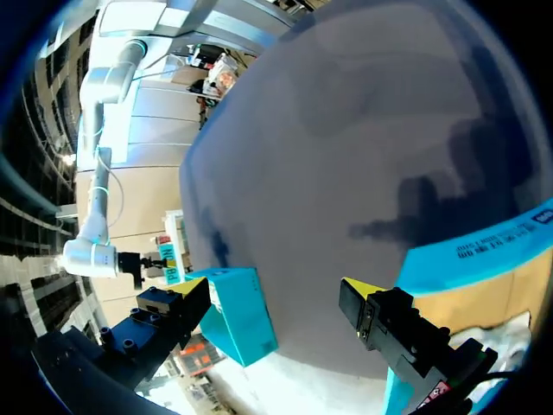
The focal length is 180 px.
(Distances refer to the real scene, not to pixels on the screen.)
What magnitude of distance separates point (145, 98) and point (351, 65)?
9.383 ft

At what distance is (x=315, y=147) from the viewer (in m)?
0.344

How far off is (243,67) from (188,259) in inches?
91.91

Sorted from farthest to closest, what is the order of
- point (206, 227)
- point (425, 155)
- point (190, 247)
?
point (190, 247) → point (206, 227) → point (425, 155)

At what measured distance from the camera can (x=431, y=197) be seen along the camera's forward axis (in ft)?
0.649

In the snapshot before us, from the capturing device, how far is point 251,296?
0.486 metres

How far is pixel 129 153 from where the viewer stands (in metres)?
1.612

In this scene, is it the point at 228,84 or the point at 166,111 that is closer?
the point at 228,84

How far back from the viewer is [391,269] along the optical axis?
0.252 m

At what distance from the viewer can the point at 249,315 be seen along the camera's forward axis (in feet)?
1.513

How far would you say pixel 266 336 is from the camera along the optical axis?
47.2cm

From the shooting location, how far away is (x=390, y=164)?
0.798ft

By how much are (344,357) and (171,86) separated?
3.526m

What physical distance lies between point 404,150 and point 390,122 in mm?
53

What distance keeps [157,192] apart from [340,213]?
2267 millimetres

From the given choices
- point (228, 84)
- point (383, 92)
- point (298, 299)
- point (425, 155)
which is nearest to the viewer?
point (425, 155)

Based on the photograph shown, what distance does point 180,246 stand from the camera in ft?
5.980

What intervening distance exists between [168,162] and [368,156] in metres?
2.386

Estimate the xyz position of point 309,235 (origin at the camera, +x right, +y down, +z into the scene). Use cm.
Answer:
(7.2, 4.9, 37.4)

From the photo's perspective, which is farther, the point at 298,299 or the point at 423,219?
the point at 298,299

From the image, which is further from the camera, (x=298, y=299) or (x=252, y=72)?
(x=252, y=72)

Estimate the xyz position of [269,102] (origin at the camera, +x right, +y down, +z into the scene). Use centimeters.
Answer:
(-1.6, -29.1, 42.5)

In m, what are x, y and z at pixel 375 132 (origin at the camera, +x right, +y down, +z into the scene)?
(0.168, -0.132, 0.252)
